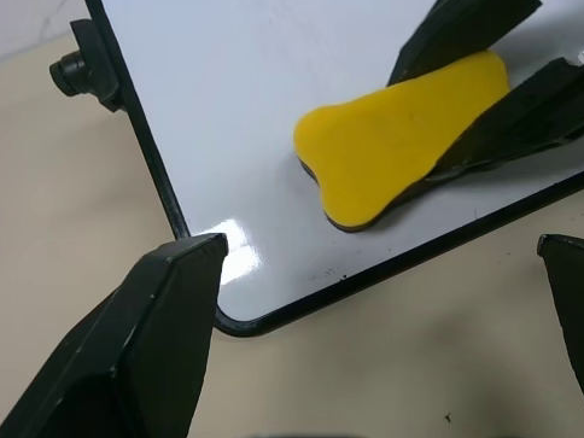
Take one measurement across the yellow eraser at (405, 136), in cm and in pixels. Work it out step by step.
Actual size ≈ 6.3 cm
Edges: (317, 179), (508, 87)
Size in pixels = √((508 - 317)² + (179 - 87)²) = 212 px
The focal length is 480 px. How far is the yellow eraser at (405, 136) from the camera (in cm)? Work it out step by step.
Distance from the camera = focal length · actual size / size in pixels = 480 · 6.3 / 212 = 14.3 cm
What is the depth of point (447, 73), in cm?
14.1
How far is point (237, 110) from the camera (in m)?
0.16
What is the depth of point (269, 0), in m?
0.17
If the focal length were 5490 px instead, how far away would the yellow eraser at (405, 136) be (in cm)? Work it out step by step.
Distance from the camera = focal length · actual size / size in pixels = 5490 · 6.3 / 212 = 163.1 cm
